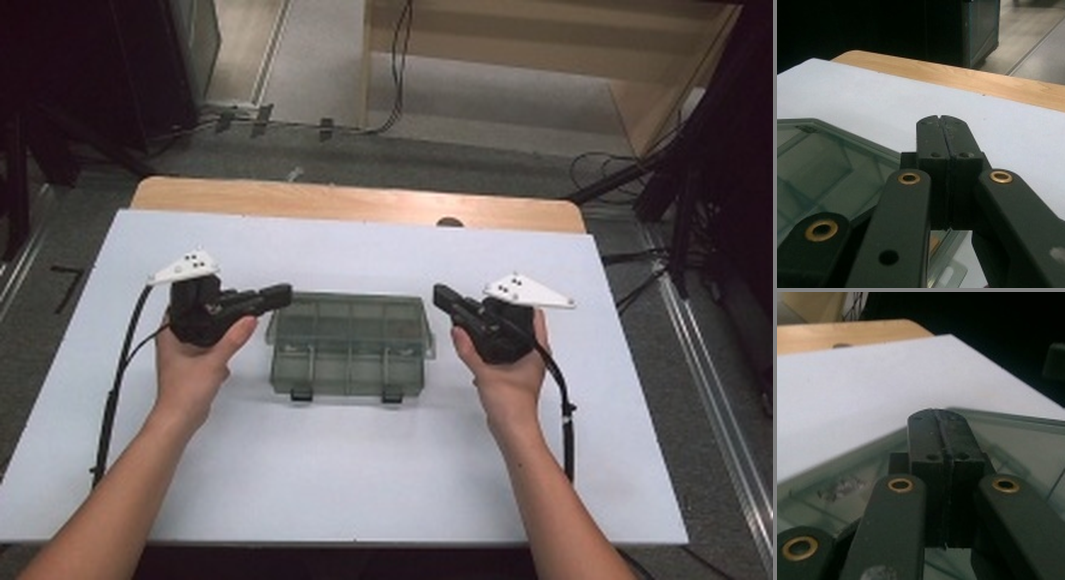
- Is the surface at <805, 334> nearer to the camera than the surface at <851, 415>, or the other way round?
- I'd say the surface at <851, 415>.
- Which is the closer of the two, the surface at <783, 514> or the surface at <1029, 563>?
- The surface at <1029, 563> is nearer the lens.
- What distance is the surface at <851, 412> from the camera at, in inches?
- About 12.2 in from the camera.
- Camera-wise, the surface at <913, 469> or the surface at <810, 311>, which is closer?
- The nearer one is the surface at <913, 469>.
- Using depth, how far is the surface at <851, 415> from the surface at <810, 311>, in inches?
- They're about 72.2 in apart.
